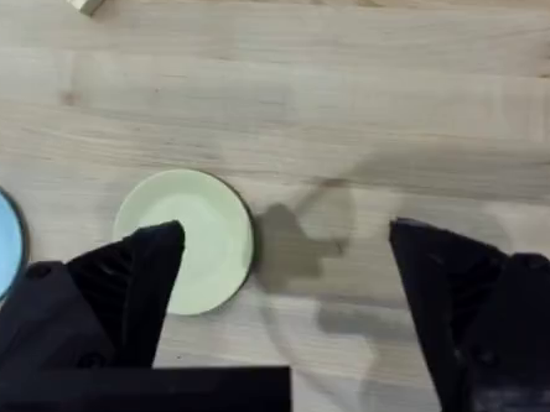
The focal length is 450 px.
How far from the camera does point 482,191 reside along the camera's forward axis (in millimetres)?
330

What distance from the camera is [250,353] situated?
1.185ft

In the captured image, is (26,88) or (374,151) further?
(26,88)

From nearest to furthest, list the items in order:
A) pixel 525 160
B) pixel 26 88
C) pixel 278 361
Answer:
pixel 525 160
pixel 278 361
pixel 26 88

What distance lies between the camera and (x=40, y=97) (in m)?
0.382

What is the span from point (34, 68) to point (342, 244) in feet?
0.964

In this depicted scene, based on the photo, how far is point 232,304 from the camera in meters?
0.362

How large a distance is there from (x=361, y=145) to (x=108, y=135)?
0.204 metres

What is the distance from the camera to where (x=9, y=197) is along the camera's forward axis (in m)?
0.389

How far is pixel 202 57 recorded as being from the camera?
0.359 metres

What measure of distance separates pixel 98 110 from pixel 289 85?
158 millimetres

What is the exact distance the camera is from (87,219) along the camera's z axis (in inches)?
14.91

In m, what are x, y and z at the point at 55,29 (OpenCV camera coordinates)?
(-0.182, -0.147, 0.377)

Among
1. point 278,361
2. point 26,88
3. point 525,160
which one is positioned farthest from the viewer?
point 26,88

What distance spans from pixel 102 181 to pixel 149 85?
3.43 inches

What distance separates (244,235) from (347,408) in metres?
0.156

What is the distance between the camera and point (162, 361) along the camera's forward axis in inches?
14.73

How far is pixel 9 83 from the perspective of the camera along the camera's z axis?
385mm

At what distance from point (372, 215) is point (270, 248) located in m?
0.082

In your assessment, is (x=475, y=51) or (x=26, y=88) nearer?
(x=475, y=51)

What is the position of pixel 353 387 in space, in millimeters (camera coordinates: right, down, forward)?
(61, 140, 349)

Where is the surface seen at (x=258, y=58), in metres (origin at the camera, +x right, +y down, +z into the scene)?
(-0.013, -0.115, 0.352)
